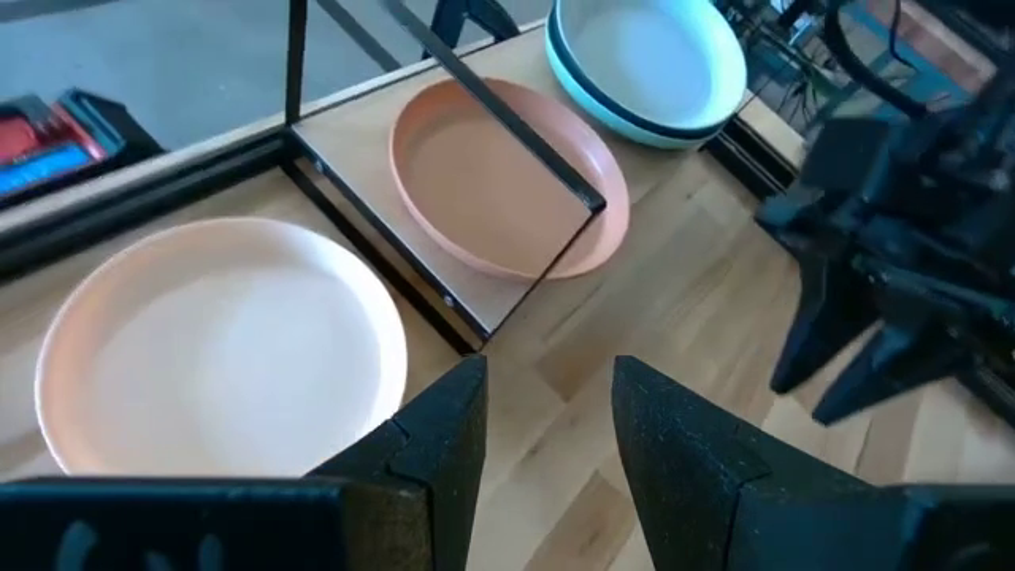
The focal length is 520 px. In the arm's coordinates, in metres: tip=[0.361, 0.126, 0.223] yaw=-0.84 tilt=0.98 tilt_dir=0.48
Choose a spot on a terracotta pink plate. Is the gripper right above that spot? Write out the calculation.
Terracotta pink plate: pixel (492, 205)
Where the gripper would land: (389, 536)
Error right in the image: about 0.040 m
Error up in the image: about 0.220 m
Image right, in the arm's axes = (cos(yaw), sin(yaw)) = (cos(-0.84), sin(-0.84)) = (0.667, -0.745)
Image up, in the arm's axes = (-sin(yaw), cos(yaw)) = (0.745, 0.667)
Move = error right * image right + error up * image up = 0.040 * (0.667, -0.745) + 0.220 * (0.745, 0.667) = (0.191, 0.117) m
Target = tip + move = (0.361, 0.126) + (0.191, 0.117) = (0.552, 0.243) m
Distance to move = sqrt(0.191^2 + 0.117^2) = 0.224 m
Lined up (within 0.02 m)? 0.224 >= 0.02, so no
